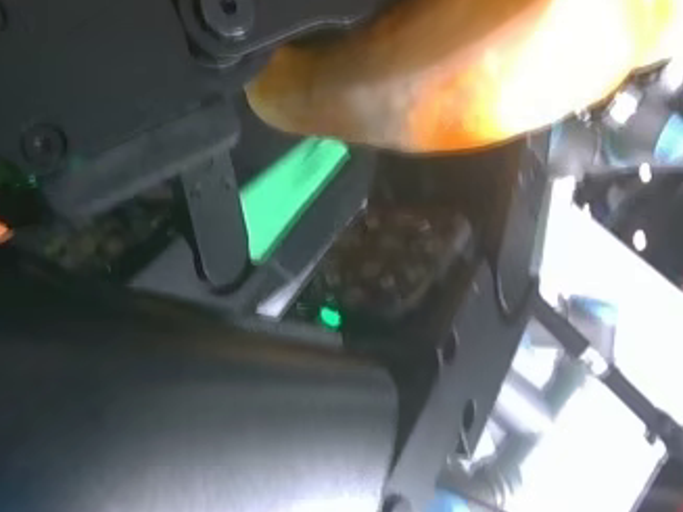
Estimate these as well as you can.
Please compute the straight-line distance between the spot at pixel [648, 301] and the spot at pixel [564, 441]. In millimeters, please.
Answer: 488 millimeters
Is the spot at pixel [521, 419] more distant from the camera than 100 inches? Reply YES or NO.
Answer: NO
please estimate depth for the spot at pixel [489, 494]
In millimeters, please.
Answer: 1719 millimeters
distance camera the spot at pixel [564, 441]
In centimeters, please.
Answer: 178 centimeters
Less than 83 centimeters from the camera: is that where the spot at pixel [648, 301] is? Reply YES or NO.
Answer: NO
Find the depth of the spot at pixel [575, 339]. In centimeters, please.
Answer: 93 centimeters
